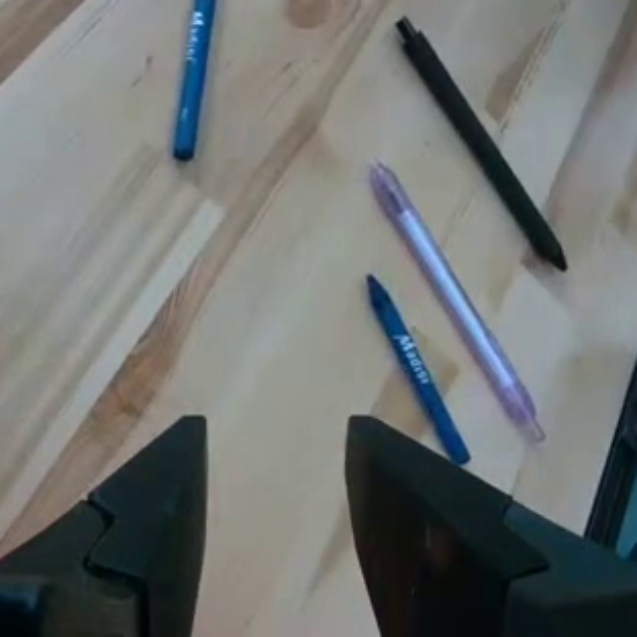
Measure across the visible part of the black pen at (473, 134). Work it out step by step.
Actual size ≈ 14.5 cm
Edges: (399, 20), (562, 269)
Apparent size = √((562 - 399)² + (269 - 20)²) = 298 px
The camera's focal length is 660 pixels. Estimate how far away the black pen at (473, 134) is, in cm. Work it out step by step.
Distance from the camera = focal length × actual size / apparent size = 660 × 14.5 / 298 = 32.1 cm
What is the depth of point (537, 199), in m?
0.337
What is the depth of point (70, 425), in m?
0.211
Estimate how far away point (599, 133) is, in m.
0.372
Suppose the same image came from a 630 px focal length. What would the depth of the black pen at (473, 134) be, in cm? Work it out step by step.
Distance from the camera = focal length × actual size / apparent size = 630 × 14.5 / 298 = 30.7 cm
